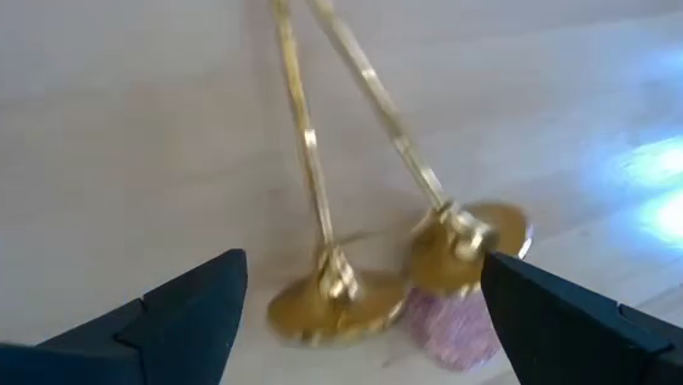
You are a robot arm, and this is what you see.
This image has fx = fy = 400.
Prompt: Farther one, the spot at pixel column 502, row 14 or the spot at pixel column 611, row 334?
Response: spot at pixel column 502, row 14

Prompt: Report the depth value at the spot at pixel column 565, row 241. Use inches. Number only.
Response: 12.0

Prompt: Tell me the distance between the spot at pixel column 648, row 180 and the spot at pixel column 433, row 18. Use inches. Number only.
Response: 9.8

